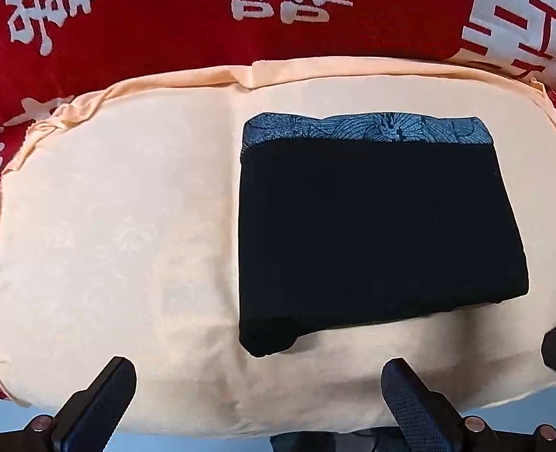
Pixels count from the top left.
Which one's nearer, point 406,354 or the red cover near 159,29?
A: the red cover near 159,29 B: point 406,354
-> B
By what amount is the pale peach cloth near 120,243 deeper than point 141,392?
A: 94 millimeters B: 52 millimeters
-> B
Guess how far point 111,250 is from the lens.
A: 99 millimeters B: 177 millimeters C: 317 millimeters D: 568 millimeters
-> C
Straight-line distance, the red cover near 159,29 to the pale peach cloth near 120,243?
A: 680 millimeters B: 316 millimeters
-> B
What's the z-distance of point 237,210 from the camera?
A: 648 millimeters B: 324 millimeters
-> B
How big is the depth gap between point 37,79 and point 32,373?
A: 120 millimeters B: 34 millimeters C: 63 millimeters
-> C
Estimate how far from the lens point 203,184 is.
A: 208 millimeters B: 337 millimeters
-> B
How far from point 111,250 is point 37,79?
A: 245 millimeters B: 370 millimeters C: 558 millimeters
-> B
